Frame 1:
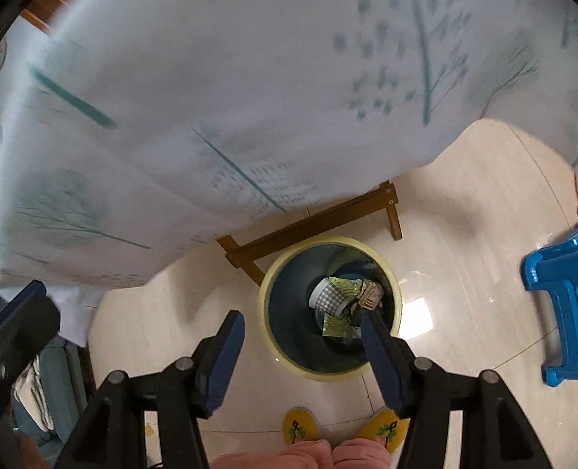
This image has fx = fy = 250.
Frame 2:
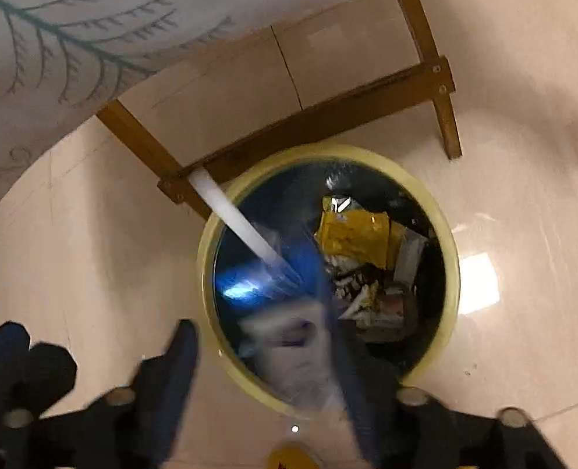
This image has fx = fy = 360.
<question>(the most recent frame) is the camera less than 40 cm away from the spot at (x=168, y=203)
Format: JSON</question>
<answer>{"result": false}</answer>
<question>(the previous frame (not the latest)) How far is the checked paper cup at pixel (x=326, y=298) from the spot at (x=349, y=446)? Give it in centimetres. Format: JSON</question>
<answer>{"result_cm": 36.9}</answer>
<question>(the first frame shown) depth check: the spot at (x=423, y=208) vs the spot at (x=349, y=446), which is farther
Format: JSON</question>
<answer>{"result": "spot at (x=423, y=208)"}</answer>
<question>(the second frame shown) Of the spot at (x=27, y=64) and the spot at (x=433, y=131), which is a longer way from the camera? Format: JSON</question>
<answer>{"result": "spot at (x=433, y=131)"}</answer>
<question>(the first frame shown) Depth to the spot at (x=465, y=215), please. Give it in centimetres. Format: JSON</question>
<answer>{"result_cm": 52.5}</answer>
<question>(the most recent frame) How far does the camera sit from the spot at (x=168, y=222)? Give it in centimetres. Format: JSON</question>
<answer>{"result_cm": 66.7}</answer>
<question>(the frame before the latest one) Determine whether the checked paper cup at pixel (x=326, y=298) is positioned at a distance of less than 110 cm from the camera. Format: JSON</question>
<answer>{"result": true}</answer>
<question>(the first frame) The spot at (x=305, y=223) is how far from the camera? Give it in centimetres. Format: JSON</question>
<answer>{"result_cm": 49.6}</answer>
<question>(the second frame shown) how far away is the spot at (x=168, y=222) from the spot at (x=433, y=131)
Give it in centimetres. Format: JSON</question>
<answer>{"result_cm": 50.3}</answer>
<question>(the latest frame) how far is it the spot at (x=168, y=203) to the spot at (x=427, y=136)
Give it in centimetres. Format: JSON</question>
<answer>{"result_cm": 48.6}</answer>
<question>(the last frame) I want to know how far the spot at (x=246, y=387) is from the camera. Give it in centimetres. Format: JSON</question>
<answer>{"result_cm": 30.1}</answer>
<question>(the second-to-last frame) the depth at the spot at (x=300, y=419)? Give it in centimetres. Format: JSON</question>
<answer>{"result_cm": 50.1}</answer>
